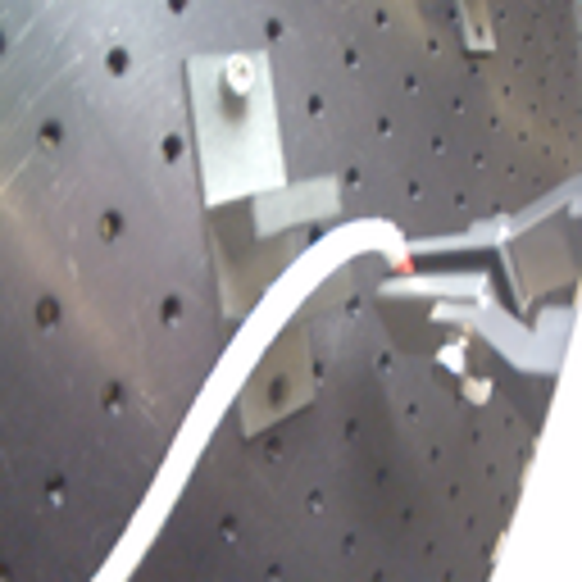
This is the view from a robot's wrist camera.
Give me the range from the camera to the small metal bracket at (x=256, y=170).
5.5 inches
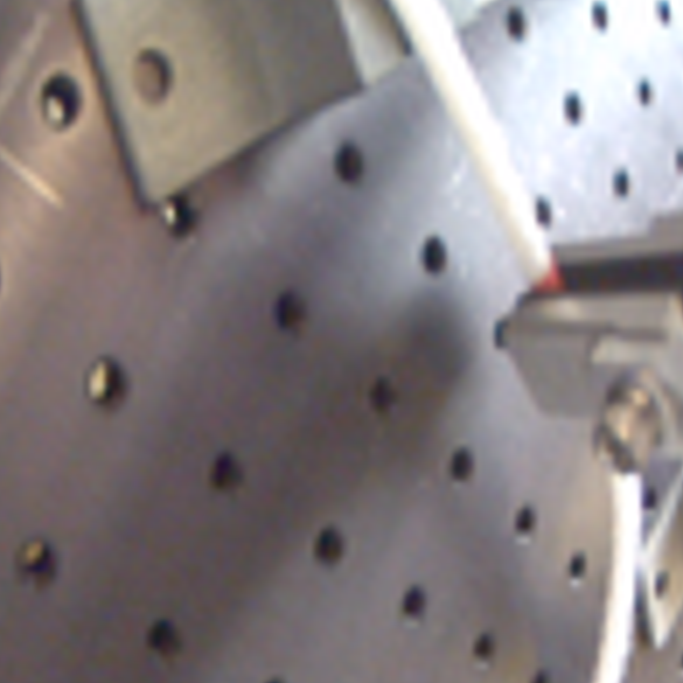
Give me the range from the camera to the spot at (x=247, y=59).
4.6 inches
